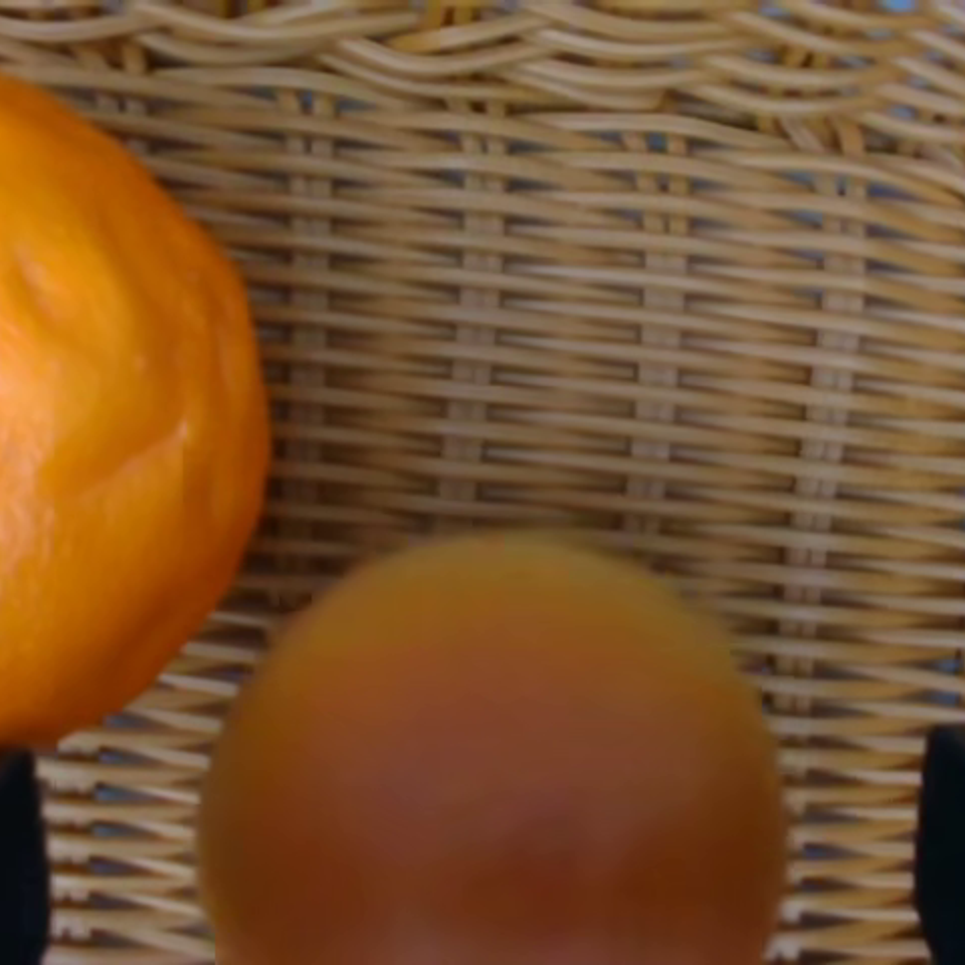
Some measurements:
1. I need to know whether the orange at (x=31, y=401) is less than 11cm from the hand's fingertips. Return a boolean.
True
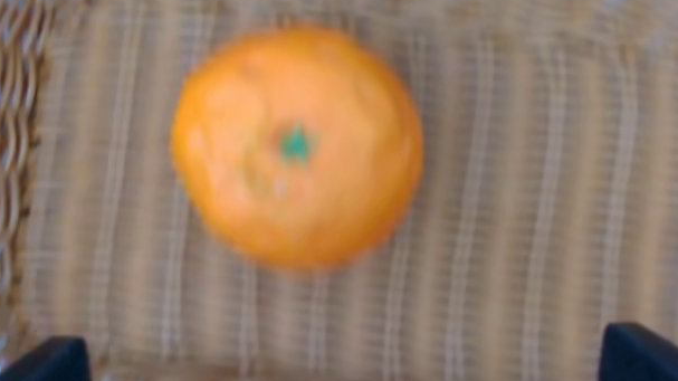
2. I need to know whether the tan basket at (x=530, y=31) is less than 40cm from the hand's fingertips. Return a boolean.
True
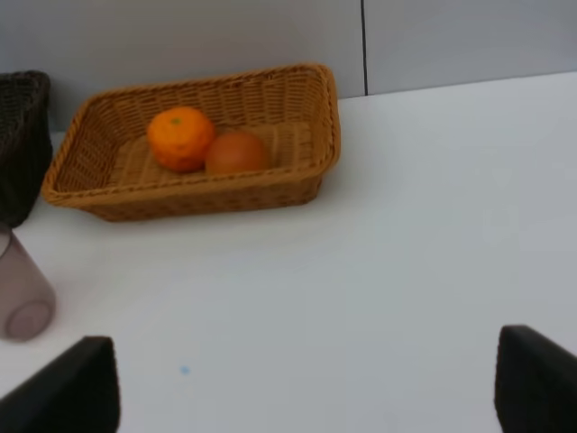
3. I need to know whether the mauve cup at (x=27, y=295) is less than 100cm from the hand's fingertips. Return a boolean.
True
